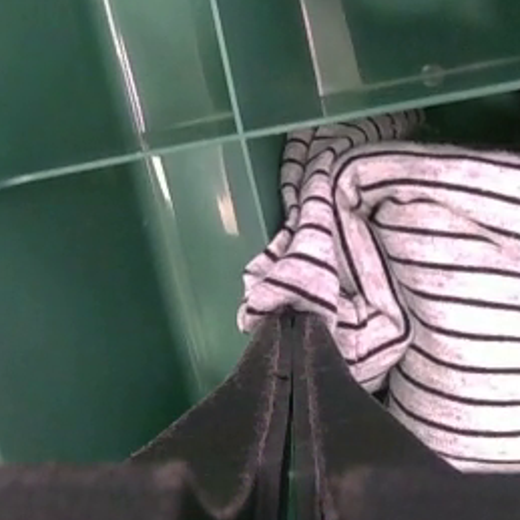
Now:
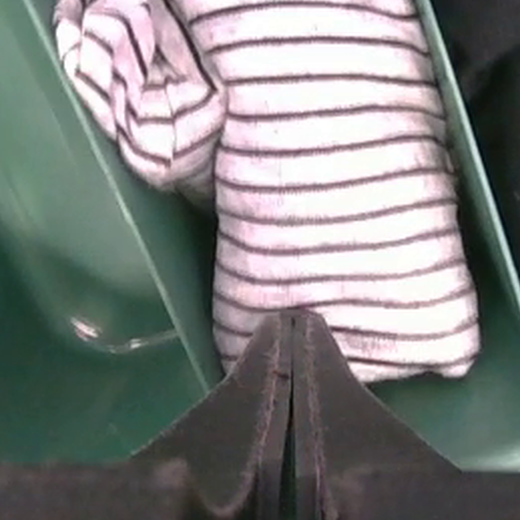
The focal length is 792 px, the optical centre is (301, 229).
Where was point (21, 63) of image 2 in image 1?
hidden
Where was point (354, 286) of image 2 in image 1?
out of view
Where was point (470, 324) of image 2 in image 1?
out of view
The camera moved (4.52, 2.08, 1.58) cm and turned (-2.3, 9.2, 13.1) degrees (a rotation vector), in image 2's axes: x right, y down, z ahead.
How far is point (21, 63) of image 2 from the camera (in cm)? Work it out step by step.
In image 1: hidden, so can't triangulate
Depth by eye ≈ 19.4 cm
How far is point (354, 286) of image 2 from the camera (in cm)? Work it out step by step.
In image 1: out of view, so can't triangulate
Depth by eye ≈ 14.2 cm
